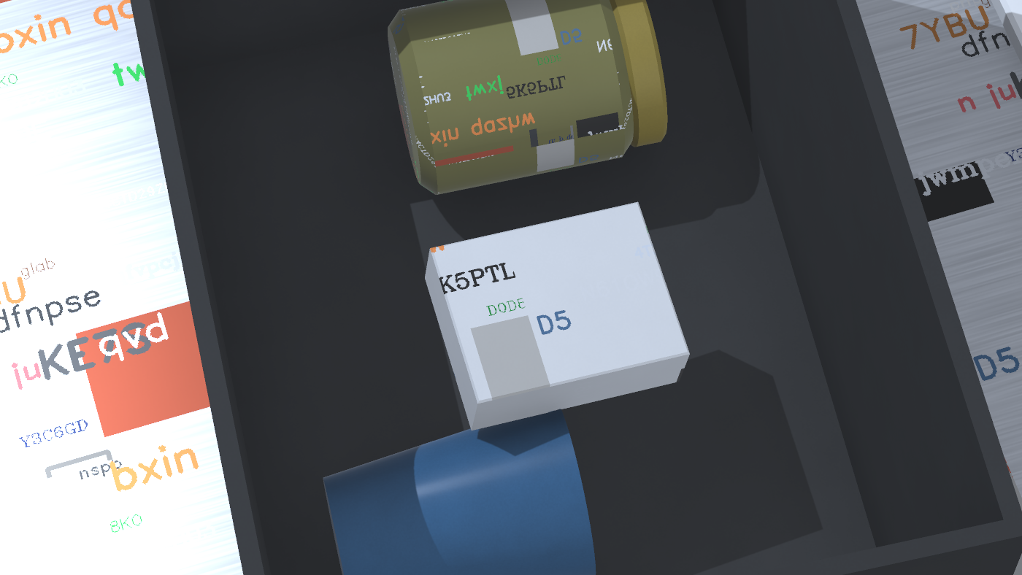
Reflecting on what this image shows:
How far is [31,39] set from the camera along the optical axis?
4.395 ft

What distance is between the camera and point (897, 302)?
1089mm

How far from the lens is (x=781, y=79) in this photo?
1.220 meters

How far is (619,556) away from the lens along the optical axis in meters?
1.223

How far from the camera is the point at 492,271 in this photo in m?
1.173

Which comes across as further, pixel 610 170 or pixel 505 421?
pixel 610 170

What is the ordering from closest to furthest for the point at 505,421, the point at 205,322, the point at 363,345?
1. the point at 205,322
2. the point at 505,421
3. the point at 363,345

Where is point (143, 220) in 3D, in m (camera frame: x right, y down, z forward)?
(-0.161, -0.029, 1.298)

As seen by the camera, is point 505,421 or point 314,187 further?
point 314,187

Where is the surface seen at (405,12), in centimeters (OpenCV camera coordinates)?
(-4.5, -11.7, 125.9)

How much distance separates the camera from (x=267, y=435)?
1249mm

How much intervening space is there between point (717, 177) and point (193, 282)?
33.5cm

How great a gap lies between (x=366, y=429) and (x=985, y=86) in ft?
1.052

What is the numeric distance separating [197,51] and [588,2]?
185 mm

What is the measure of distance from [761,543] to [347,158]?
254 mm

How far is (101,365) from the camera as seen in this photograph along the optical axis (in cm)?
126.7

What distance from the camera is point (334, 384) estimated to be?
1.259 meters
